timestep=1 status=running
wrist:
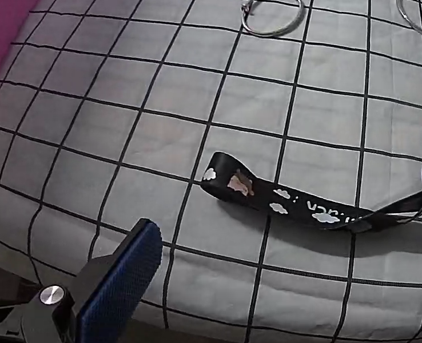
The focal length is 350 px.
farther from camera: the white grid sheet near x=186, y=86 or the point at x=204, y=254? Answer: The white grid sheet near x=186, y=86
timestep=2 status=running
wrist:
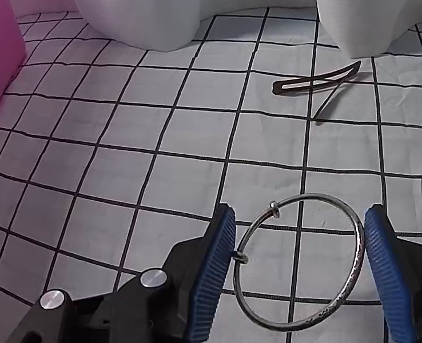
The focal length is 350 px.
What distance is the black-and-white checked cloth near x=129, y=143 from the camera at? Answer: 23.7 centimeters
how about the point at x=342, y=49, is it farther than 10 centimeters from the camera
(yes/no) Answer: Yes
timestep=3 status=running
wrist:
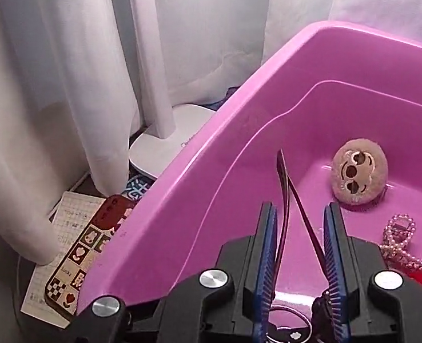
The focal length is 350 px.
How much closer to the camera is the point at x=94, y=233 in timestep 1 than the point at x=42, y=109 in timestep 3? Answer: 18.0 centimeters
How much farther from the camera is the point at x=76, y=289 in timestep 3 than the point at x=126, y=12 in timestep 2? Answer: 9.8 centimeters
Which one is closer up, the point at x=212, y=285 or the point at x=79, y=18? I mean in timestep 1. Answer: The point at x=212, y=285
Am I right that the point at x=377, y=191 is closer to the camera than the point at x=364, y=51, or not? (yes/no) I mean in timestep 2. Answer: Yes
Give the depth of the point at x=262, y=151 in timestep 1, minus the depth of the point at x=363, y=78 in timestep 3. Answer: -12.9 centimeters
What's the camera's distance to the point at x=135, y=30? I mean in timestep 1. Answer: 25.8 centimeters
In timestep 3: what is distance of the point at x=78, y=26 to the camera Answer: 27.8 centimeters
